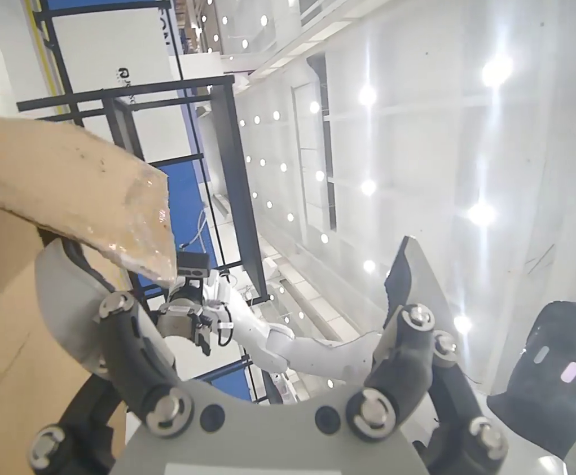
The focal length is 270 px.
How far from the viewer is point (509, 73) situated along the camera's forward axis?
3058 mm

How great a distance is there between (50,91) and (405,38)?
426.2 cm

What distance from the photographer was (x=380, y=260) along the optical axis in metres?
5.115

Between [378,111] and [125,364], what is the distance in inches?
190.63

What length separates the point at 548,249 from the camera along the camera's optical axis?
129.90 inches

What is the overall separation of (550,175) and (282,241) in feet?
16.414

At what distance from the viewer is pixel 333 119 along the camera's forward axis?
478.7 centimetres

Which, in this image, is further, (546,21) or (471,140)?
(471,140)

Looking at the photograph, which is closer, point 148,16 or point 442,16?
point 148,16

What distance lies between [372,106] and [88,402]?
4.871 m

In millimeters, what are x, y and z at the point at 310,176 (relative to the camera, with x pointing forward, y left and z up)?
(5527, -448, 1239)

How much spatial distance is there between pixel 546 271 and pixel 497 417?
4.133 metres

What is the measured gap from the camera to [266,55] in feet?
15.440

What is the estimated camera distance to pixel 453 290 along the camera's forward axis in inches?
172.34

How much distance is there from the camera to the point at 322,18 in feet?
12.466

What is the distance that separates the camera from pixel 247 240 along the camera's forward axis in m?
1.080

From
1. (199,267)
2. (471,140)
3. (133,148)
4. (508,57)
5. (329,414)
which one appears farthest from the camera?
(471,140)

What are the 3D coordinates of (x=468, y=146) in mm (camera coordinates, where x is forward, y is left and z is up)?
(3606, -2405, 1211)

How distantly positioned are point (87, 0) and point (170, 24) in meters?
0.710

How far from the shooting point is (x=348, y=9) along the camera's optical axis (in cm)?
356.3

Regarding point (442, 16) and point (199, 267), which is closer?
point (199, 267)

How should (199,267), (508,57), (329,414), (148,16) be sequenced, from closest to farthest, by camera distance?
(329,414) < (199,267) < (148,16) < (508,57)

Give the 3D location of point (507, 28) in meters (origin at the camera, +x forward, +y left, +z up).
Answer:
(2.904, -2.519, 2.379)
